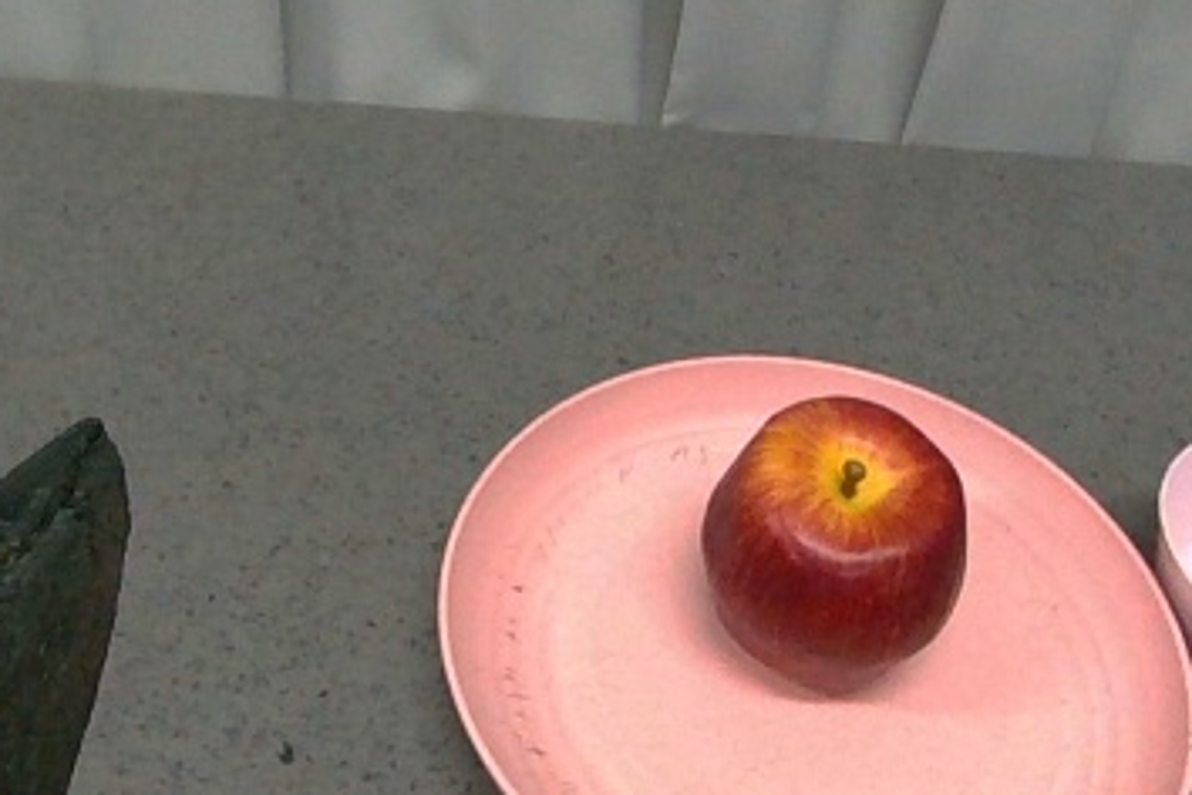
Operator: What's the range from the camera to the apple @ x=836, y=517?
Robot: approx. 385 millimeters
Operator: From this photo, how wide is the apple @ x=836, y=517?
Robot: approx. 73 millimeters
